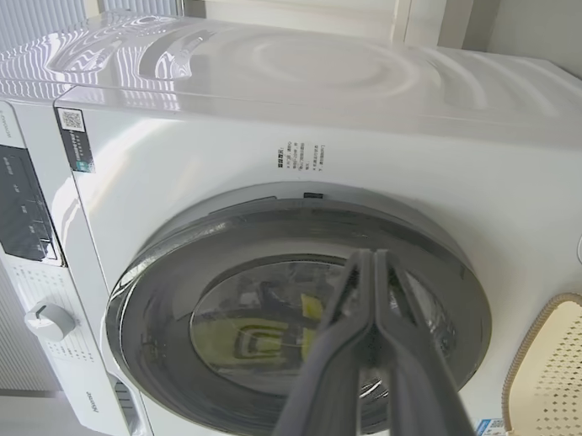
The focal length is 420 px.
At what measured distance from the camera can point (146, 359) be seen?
524 millimetres

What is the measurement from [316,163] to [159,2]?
91.5cm

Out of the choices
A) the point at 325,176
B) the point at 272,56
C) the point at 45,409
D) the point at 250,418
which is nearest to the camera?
the point at 325,176

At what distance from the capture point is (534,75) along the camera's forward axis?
576mm

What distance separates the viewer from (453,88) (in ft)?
1.624

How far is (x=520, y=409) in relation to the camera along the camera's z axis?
0.577 metres

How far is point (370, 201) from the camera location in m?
0.406

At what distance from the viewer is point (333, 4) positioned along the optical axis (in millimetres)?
1050

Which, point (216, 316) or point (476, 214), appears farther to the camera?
point (216, 316)

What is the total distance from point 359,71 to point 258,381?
45.8 cm

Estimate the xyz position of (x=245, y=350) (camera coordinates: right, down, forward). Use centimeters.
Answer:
(-5.8, 17.7, 58.1)

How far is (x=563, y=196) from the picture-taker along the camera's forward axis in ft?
1.300

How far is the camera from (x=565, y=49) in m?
0.654

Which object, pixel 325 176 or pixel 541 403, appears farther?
pixel 541 403

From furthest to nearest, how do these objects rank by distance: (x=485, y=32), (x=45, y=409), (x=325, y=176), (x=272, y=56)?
1. (x=45, y=409)
2. (x=485, y=32)
3. (x=272, y=56)
4. (x=325, y=176)

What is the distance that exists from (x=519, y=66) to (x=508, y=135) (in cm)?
31.8

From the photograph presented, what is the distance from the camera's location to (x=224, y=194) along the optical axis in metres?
0.431

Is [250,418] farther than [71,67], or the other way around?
[250,418]

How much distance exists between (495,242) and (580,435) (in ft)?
1.172

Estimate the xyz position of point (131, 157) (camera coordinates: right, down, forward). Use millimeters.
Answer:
(-148, -58, 416)

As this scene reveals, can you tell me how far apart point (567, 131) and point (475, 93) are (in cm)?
12.8

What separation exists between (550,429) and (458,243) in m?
0.357

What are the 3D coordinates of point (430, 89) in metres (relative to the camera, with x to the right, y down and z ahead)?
(0.175, -0.162, 0.487)
